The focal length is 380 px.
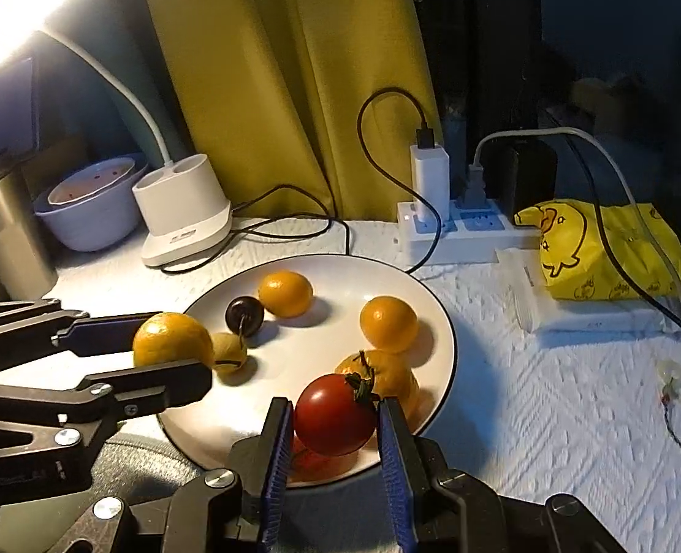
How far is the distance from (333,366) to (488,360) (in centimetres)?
9.6

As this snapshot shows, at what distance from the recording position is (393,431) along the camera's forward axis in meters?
0.096

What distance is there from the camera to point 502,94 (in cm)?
30.9

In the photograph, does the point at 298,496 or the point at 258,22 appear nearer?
the point at 298,496

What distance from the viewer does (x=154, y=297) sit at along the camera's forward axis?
312 millimetres

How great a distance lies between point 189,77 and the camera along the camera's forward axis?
31.9 cm

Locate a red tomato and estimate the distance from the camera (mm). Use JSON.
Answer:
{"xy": [335, 422], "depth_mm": 108}

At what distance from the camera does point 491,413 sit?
18.6 cm

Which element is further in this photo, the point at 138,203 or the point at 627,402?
the point at 138,203

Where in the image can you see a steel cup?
(11,238)

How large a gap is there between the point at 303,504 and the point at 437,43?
1.251ft

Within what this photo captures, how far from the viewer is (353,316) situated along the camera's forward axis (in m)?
0.255

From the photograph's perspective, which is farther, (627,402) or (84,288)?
(84,288)

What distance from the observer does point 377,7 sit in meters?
0.229

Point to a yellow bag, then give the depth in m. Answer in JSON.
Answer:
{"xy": [596, 250], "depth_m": 0.197}

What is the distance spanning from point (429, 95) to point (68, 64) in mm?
470

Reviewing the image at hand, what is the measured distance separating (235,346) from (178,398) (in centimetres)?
8.3

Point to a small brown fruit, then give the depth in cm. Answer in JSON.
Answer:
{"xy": [229, 353], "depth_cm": 21.6}

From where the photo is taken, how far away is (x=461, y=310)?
25.4cm

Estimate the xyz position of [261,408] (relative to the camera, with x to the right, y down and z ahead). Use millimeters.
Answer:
(-45, 75, 203)

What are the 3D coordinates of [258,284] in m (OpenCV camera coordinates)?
(-0.059, 0.006, 0.272)
